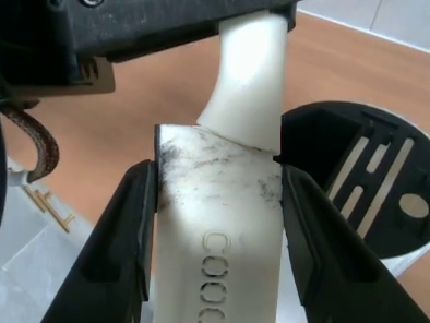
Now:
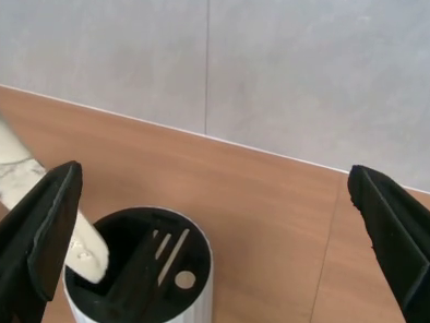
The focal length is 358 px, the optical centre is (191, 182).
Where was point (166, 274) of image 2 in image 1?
[388, 195]
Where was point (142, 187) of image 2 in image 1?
[286, 87]
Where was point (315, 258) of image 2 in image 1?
out of view
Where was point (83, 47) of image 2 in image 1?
out of view
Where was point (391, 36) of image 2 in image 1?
out of view
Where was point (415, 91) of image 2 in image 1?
out of view
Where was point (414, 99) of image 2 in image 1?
out of view
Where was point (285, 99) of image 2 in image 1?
out of view
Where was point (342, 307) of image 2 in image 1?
out of view
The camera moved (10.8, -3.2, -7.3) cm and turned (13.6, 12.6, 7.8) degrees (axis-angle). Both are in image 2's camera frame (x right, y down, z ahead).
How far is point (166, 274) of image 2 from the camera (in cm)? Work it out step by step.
Match in image 1: (388, 195)
Lens distortion: small
Without the rotation = (388, 195) rotated by (-13.6, -12.6, -7.8) degrees = (304, 257)
Disparity in x = 304 - 166 = 138 px
Pixels from centre = 304 - 191 = 113 px
Depth = (focal length * move right - pixels from centre * move ahead) / disparity = (358 * 10.8 - 113 * (-7.3)) / 138 = (3866.4 - (-824.9)) / 138 = 4691.3 / 138 = 34.0 cm
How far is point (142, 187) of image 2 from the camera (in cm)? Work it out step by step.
Match in image 1: (286, 87)
Lens distortion: small
Without the rotation = (286, 87) rotated by (-13.6, -12.6, -7.8) degrees = (196, 170)
Disparity in x = 196 - 142 = 54 px
Pixels from centre = 196 - 191 = 5 px
Depth = (focal length * move right - pixels from centre * move ahead) / disparity = (358 * 10.8 - 5 * (-7.3)) / 54 = (3866.4 - (-36.5)) / 54 = 3902.9 / 54 = 72.3 cm
